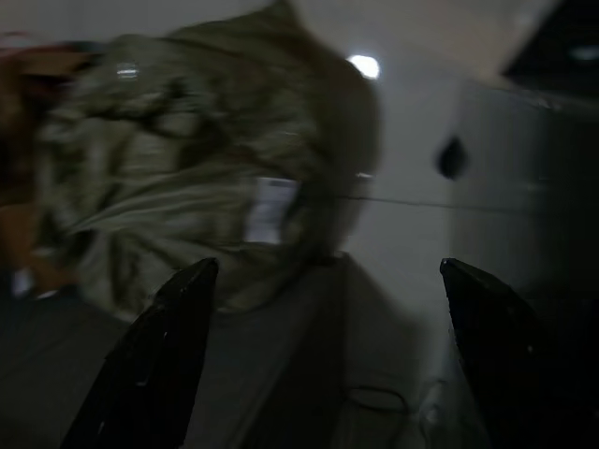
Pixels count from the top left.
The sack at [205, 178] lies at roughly sixty-one centimetres from the camera.
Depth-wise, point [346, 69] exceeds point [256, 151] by twenty-six centimetres.
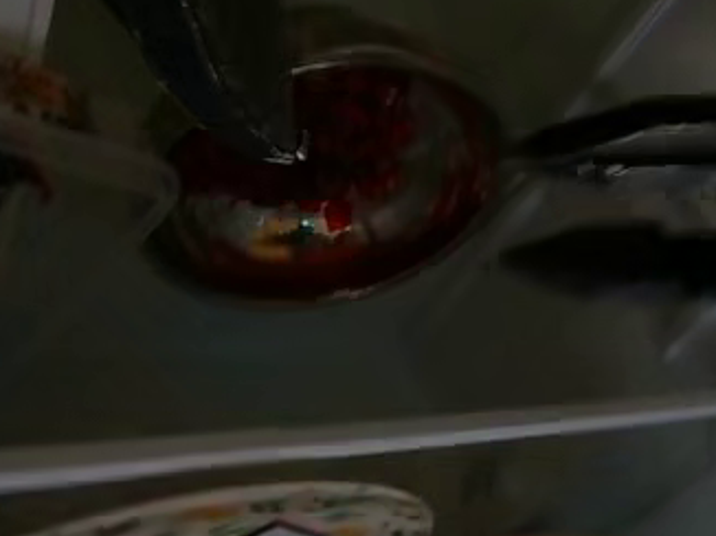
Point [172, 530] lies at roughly twenty-nine centimetres from the camera.
